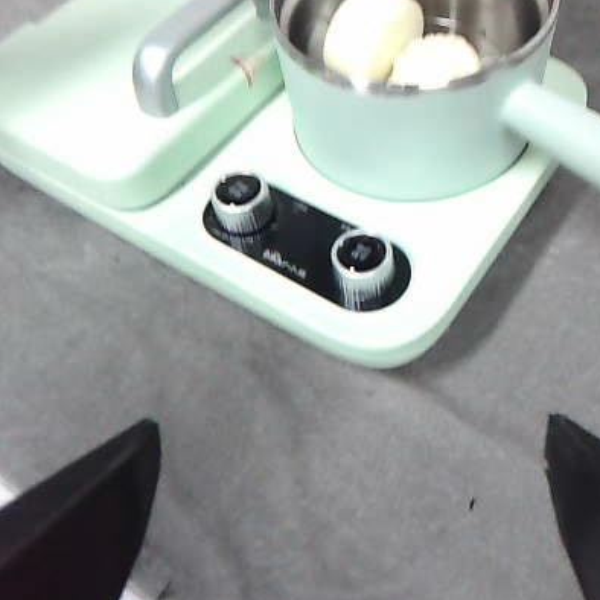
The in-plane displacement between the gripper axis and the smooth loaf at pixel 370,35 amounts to 10 millimetres right and 58 millimetres up.
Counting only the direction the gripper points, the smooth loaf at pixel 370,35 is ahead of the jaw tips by 308 millimetres.
